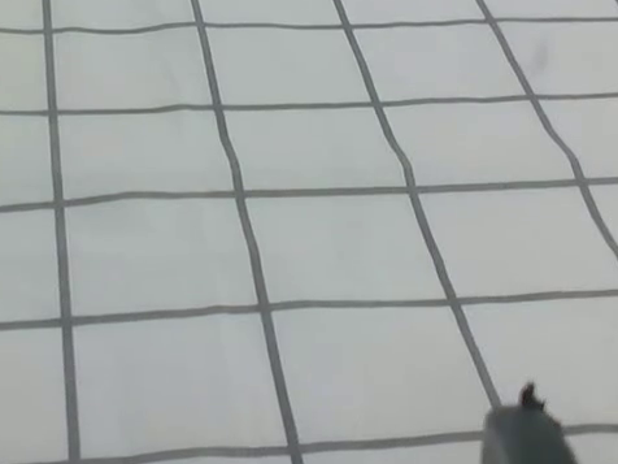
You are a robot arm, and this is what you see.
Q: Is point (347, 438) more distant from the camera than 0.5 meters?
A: no
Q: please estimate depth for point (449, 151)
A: 33.9 centimeters
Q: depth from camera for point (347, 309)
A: 29.1 centimeters
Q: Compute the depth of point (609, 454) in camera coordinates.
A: 27.1 centimeters
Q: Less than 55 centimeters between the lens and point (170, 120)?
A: yes
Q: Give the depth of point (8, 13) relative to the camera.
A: 36.2 centimeters
